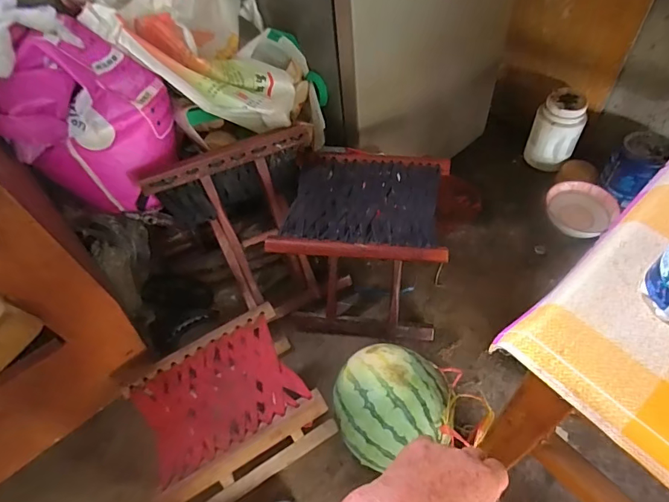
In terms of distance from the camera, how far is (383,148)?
102.8cm

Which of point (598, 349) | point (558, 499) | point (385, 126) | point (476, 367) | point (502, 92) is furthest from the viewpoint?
point (502, 92)

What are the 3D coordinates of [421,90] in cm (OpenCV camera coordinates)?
(20.8, -37.9, 100.4)

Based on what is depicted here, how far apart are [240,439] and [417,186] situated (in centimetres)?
53.1

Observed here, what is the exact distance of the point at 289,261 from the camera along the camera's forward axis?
3.518 ft

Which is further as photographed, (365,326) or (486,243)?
(486,243)

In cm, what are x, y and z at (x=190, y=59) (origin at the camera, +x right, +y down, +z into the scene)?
(-26.1, -35.1, 80.8)

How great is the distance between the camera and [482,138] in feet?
4.27

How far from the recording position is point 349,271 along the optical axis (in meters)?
1.06

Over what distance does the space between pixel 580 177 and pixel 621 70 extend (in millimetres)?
271

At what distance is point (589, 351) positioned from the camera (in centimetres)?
32.8

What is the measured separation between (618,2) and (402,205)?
2.410 feet

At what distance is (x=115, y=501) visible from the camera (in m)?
0.83

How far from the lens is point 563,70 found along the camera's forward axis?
1.11 meters

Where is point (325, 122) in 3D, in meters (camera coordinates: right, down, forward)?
(-0.018, -0.292, 0.983)

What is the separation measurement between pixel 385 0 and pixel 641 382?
29.70 inches

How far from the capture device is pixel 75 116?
750 mm

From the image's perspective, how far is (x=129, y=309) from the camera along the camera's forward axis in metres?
0.99

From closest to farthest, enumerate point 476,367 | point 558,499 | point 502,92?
point 558,499
point 476,367
point 502,92

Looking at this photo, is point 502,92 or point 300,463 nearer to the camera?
point 300,463

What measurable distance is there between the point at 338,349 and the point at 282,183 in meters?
0.37

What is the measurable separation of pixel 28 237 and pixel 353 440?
0.54 meters

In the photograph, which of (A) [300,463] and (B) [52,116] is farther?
(A) [300,463]
